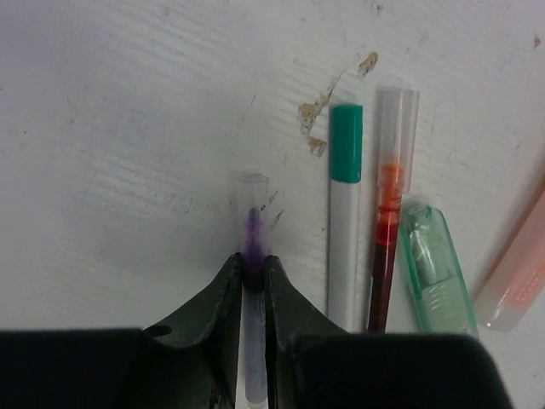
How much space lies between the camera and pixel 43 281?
14.7 centimetres

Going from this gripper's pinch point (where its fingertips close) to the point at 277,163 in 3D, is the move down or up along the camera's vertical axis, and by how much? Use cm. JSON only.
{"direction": "up", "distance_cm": 4.3}

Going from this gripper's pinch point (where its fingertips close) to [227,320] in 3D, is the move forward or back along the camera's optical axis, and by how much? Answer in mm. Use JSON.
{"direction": "back", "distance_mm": 64}

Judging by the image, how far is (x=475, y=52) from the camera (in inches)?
5.23

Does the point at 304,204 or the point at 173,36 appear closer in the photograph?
the point at 173,36

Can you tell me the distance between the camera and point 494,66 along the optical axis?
135 millimetres

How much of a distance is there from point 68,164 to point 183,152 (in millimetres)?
46

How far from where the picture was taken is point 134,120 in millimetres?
129

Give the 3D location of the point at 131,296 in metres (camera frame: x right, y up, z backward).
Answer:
(-0.068, -0.042, -0.153)

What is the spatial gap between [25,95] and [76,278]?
78 mm

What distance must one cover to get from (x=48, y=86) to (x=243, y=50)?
0.075 meters

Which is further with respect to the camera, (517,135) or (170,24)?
(517,135)

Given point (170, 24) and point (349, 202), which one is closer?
point (170, 24)

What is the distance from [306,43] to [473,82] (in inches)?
2.83

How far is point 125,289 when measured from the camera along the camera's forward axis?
0.498 ft

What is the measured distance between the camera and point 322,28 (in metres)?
0.125

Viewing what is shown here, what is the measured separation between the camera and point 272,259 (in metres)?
0.137

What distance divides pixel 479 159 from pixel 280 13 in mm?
106

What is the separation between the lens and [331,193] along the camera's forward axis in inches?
5.63

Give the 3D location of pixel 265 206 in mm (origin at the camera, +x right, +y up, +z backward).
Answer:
(-5, 0, -145)

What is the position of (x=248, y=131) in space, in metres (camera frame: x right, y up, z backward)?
(-0.012, 0.031, -0.135)

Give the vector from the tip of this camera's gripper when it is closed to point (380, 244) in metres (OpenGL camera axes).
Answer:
(0.054, 0.008, 0.000)

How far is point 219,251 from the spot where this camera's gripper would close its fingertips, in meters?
0.019

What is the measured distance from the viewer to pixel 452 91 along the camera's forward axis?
0.449 ft
